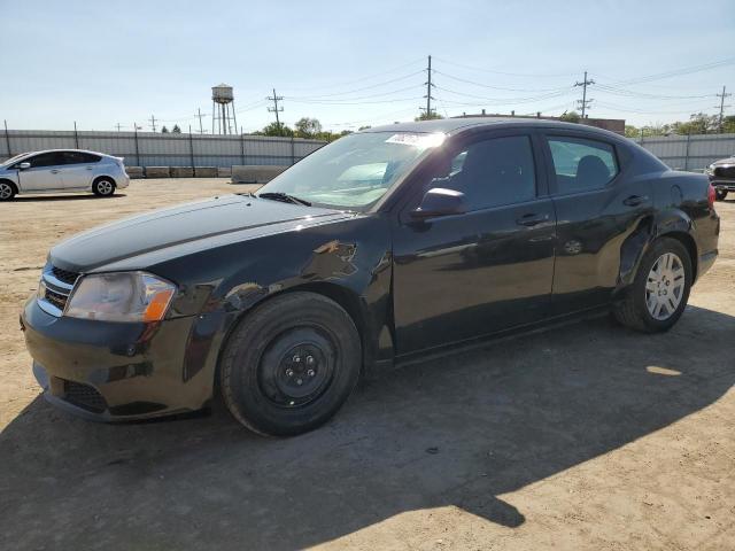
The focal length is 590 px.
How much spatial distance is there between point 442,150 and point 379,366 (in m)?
1.28

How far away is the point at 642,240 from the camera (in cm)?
419

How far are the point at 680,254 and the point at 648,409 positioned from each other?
68.7 inches

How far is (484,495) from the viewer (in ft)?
8.09

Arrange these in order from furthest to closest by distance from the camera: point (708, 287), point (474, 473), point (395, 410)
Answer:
point (708, 287) → point (395, 410) → point (474, 473)

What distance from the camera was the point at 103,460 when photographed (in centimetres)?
278

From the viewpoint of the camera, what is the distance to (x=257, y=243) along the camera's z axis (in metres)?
2.76

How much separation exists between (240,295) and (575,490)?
1683mm

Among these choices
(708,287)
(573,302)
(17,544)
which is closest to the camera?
(17,544)

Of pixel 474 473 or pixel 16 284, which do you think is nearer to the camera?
pixel 474 473

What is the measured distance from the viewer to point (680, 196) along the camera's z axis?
4.43m

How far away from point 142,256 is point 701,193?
13.6 feet

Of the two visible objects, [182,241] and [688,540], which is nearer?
[688,540]

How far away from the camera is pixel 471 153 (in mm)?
3529

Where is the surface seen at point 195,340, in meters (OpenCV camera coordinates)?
(-0.75, 0.28, 2.59)

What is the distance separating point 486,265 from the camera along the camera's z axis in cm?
338

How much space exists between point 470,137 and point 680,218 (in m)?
1.95

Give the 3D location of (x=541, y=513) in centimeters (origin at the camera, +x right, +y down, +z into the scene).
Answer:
(69, 95, 235)

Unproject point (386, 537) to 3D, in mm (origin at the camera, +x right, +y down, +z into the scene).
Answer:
(71, 985, 2213)

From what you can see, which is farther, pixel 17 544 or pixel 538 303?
pixel 538 303

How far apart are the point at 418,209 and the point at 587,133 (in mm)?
1767

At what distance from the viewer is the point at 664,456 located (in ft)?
9.12

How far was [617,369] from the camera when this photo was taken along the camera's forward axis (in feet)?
12.6
